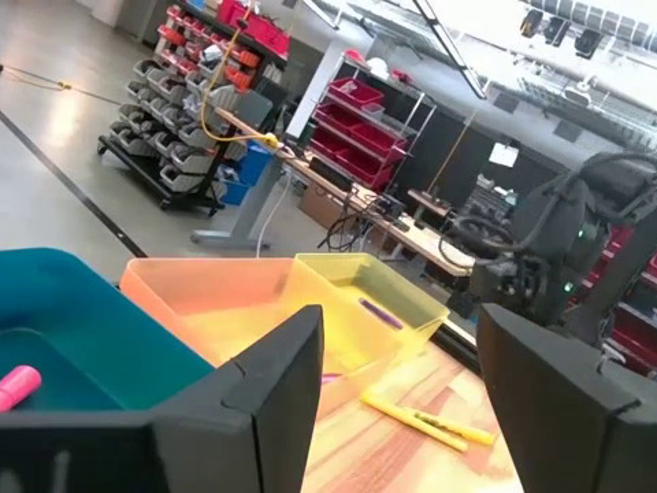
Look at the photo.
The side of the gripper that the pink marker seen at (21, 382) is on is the left.
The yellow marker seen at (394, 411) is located 413 mm from the end effector's fingertips.
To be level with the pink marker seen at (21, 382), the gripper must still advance 125 mm.
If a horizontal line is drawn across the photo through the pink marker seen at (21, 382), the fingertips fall above it.
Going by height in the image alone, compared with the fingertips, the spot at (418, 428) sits lower.
